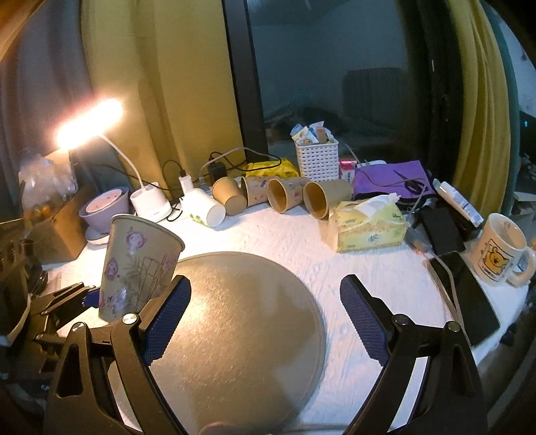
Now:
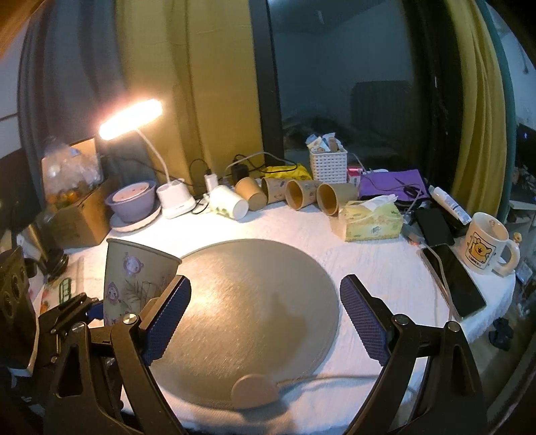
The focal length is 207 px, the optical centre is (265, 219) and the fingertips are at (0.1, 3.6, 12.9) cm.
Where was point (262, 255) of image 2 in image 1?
[241, 270]
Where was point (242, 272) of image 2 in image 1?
[220, 290]
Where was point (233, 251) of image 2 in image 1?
[209, 266]
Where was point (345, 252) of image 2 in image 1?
[336, 266]
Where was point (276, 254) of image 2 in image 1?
[257, 270]
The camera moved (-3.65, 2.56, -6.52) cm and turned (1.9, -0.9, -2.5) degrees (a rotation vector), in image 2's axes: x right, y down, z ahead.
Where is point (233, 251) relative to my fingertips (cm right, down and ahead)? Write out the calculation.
In image 1: (209, 266)
Lens distortion: too large to triangulate
Estimated depth ~ 38.9 cm
Right of the camera ~ -6.1 cm
Down from the camera ~ 6.2 cm
Offset = (right, down, depth) - fingertips = (-6.1, 6.2, 38.9) - (0.1, 3.6, 12.9) = (-6.2, 2.6, 26.0) cm
Would the fingertips close on that exact spot? no
